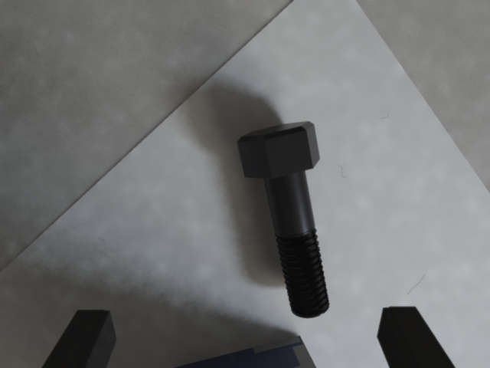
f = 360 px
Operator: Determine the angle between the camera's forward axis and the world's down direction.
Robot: ~14°
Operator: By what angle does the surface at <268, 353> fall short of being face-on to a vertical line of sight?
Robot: ~90°
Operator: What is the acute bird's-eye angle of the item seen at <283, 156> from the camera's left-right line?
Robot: ~78°
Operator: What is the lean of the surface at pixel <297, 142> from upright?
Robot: ~90°
